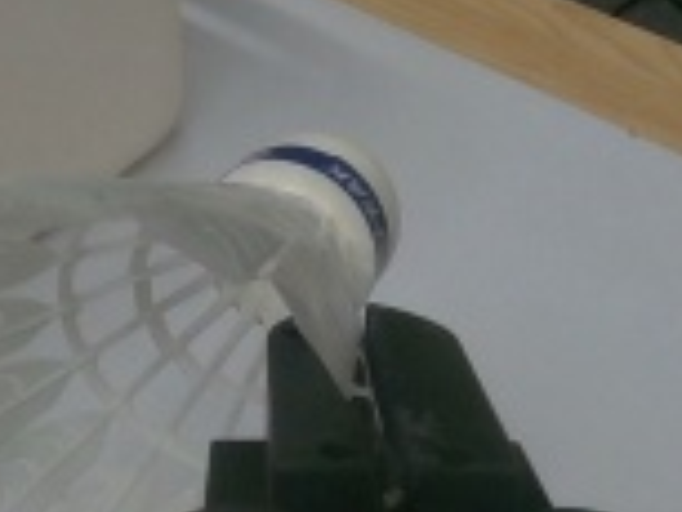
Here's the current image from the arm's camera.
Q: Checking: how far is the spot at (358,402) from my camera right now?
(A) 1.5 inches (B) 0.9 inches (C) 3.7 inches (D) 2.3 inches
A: C
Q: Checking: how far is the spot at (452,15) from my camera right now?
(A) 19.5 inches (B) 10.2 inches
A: A
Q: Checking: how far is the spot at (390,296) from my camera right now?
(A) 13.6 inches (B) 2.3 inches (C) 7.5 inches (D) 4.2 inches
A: A
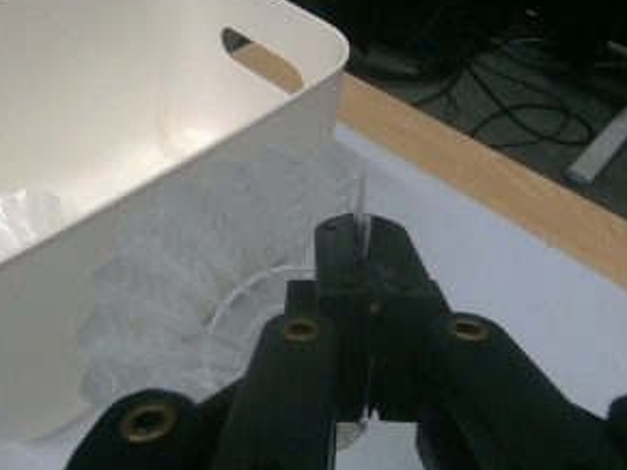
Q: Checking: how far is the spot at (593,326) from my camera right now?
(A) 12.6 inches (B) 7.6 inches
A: A
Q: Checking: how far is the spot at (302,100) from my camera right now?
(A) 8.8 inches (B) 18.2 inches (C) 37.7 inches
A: A
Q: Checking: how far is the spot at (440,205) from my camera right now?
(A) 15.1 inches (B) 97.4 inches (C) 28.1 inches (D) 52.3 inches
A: A
